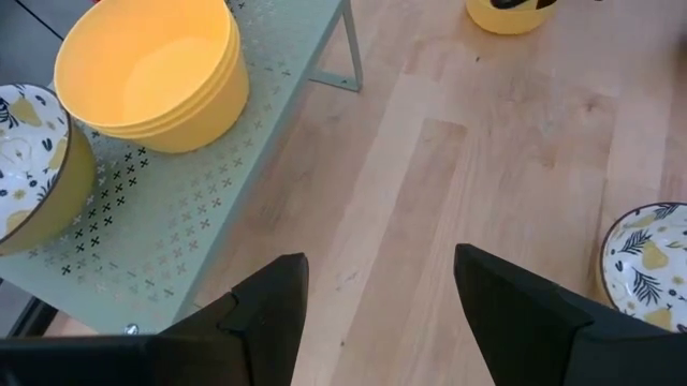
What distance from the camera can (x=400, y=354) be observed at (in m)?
0.311

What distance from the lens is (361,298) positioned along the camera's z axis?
33.2 cm

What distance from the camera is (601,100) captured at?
36.9 cm

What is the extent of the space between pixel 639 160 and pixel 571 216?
0.304 feet

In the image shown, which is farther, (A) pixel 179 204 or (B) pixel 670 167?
(B) pixel 670 167

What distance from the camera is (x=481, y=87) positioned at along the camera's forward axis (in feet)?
1.292

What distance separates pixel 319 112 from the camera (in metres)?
0.411

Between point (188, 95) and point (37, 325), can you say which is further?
point (37, 325)

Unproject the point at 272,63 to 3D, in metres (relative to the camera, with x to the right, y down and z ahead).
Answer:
(-0.058, -0.104, 0.271)

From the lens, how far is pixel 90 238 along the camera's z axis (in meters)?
0.237

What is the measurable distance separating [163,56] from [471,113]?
304mm

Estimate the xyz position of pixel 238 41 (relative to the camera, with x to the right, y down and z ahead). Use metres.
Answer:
(-0.071, -0.102, 0.227)

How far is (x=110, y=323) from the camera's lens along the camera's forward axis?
21.4cm

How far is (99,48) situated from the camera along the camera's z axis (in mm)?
238

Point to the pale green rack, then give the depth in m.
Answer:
(193,214), 0.233 m

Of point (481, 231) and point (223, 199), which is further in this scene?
point (481, 231)

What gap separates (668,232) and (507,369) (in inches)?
12.33

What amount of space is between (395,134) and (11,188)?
33.3 centimetres
